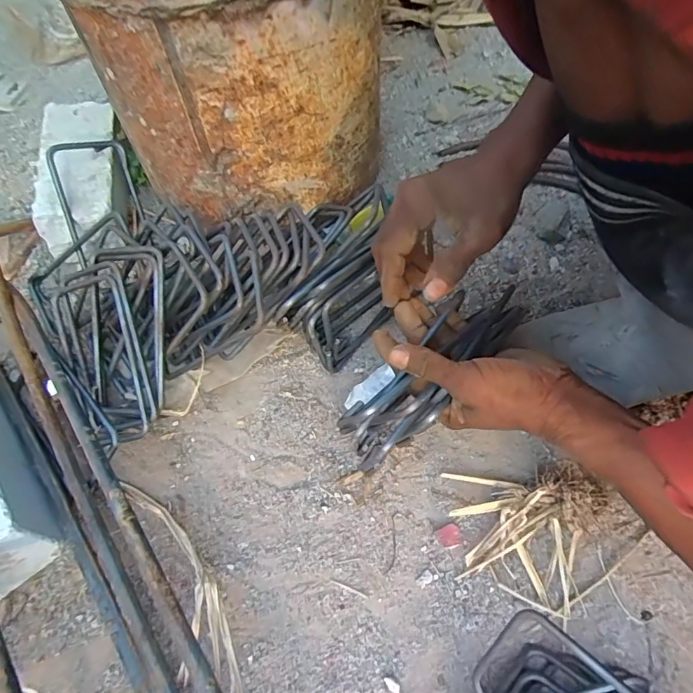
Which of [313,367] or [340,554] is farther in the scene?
[313,367]

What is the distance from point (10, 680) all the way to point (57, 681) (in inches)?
3.20

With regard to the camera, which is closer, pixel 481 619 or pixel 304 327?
pixel 481 619

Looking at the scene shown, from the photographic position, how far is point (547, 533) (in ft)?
1.142

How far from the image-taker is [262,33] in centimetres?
34.4

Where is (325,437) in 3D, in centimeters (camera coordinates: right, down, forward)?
(-1.9, 8.0, 40.6)

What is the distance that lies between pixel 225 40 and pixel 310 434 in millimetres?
314

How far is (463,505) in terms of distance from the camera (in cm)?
36.5

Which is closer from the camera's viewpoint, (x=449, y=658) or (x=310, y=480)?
(x=449, y=658)

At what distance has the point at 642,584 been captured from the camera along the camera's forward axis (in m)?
0.337

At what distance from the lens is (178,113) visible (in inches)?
15.28

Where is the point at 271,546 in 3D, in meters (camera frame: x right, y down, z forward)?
(-0.058, 0.155, 0.361)

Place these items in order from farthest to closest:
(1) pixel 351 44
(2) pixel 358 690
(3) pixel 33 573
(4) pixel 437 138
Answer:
(4) pixel 437 138
(1) pixel 351 44
(3) pixel 33 573
(2) pixel 358 690

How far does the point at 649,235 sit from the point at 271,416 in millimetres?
316

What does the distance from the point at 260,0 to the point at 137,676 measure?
1.512 feet

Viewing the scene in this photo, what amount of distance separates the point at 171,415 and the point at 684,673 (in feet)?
1.399

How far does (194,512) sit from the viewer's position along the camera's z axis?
1.234 ft

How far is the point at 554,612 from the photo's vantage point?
0.326m

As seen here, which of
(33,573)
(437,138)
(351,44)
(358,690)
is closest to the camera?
(358,690)

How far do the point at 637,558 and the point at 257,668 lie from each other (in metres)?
0.285

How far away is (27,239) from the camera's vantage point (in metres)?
0.525

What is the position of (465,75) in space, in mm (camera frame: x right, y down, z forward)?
(180, -410, 703)

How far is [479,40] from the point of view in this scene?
0.752 metres
